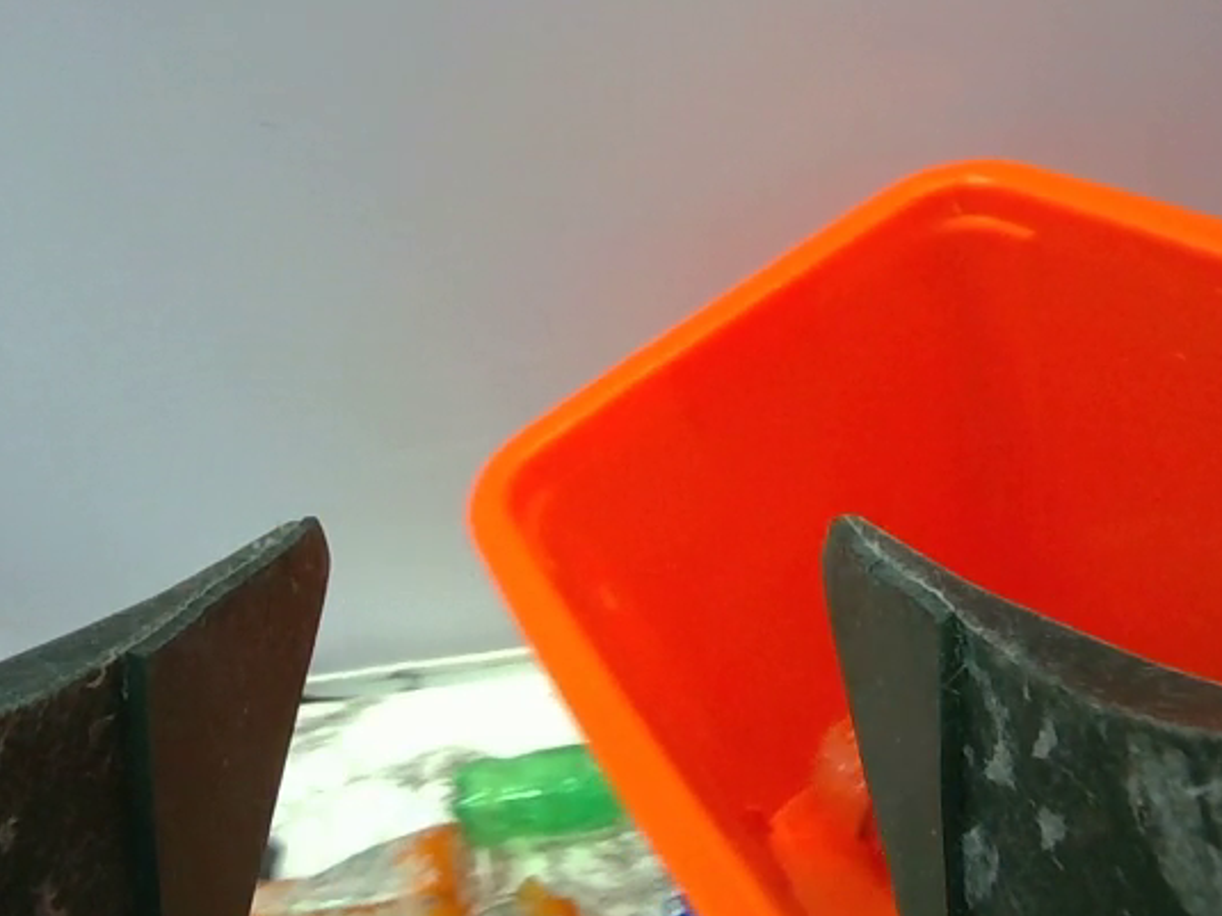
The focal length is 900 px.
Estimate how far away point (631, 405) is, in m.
0.395
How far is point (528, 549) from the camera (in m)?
0.353
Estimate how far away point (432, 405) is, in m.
0.617
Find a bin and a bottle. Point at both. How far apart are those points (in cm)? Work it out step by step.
Bin: pixel (1051, 375), depth ≈ 43.3 cm
Bottle: pixel (544, 793), depth ≈ 63.9 cm
Difference in the image plane ≈ 38.9 cm
Depth difference = 63.9 − 43.3 = 20.6 cm
Straight-line distance = √(difference in the image plane² + depth difference²) = √(38.9² + 20.6²) = 44.0 cm
